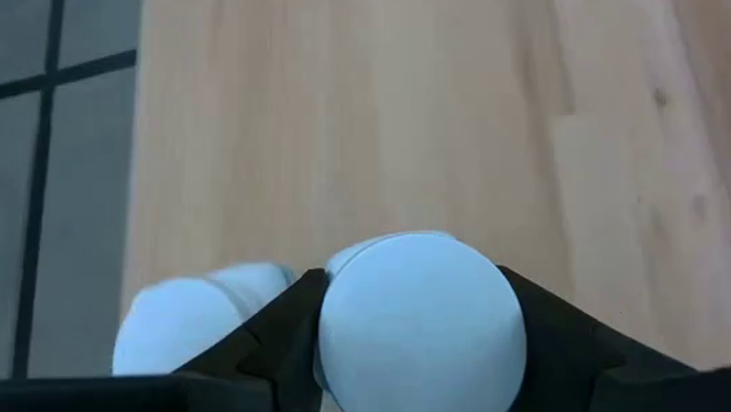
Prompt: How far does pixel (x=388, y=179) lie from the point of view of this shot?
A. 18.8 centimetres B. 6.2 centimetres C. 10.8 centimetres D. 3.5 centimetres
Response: A

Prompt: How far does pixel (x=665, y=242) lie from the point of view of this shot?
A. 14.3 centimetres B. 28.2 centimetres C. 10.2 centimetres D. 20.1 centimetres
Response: B

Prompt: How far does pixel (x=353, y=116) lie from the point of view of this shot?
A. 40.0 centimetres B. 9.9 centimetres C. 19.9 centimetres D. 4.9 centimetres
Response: C

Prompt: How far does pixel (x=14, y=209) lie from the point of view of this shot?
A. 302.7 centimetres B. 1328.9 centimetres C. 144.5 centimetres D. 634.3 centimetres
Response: C

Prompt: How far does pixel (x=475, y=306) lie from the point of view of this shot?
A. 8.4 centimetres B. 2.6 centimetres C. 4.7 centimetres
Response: A

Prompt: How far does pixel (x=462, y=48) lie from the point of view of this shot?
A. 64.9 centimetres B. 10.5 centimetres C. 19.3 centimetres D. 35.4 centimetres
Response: D

